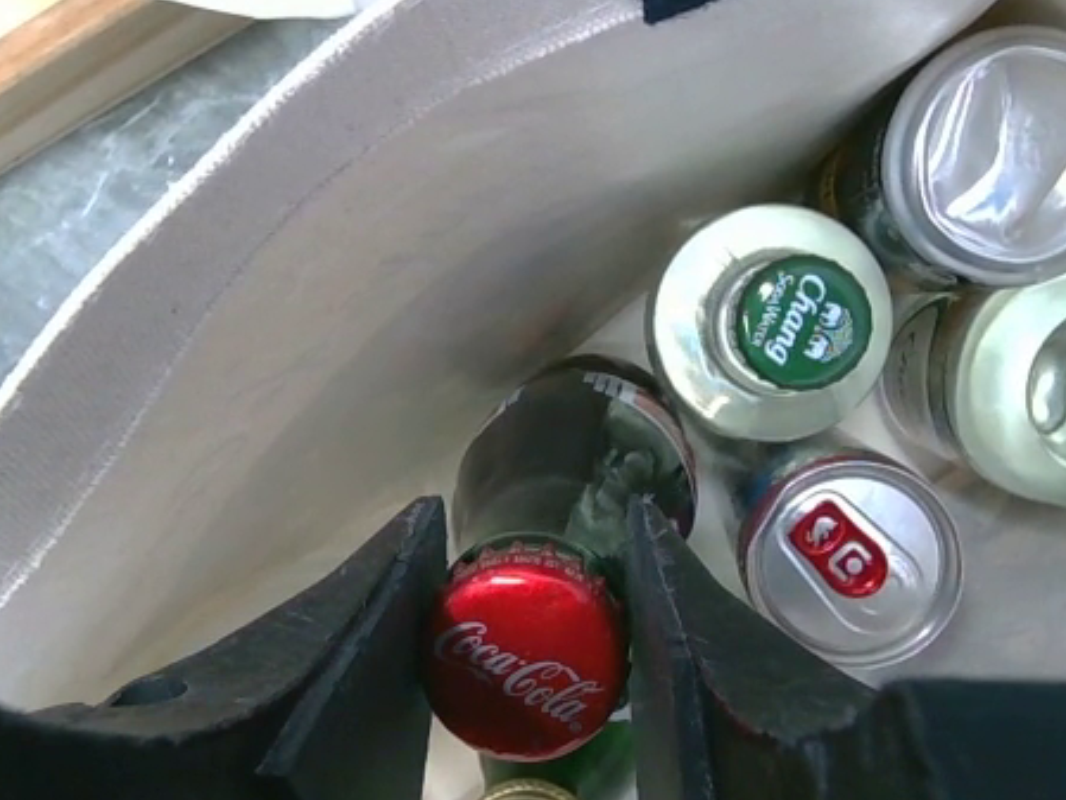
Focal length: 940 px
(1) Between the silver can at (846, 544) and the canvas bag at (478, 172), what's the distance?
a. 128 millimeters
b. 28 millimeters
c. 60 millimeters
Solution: a.
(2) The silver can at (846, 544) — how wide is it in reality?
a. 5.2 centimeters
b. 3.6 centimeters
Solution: a.
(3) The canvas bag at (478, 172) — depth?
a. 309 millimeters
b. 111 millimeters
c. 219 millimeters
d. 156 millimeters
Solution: d.
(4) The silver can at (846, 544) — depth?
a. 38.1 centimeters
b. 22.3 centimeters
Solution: b.
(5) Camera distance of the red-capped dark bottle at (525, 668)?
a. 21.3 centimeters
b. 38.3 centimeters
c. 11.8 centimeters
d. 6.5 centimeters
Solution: c.
